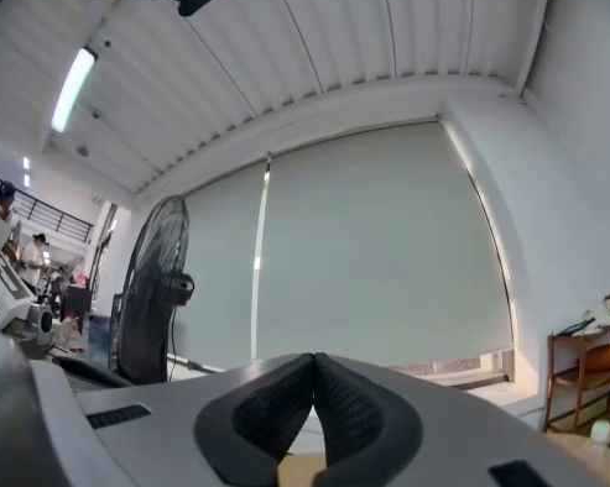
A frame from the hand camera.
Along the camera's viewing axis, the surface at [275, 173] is 1.94 m out.
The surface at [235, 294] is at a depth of 1.55 m.
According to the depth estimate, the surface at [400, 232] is 1.25 m from the camera.
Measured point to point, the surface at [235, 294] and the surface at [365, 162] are 1.65 m apart.
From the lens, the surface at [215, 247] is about 1.87 m away.
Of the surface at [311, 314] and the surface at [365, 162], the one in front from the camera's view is the surface at [311, 314].
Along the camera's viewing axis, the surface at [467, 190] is 1.17 m out.
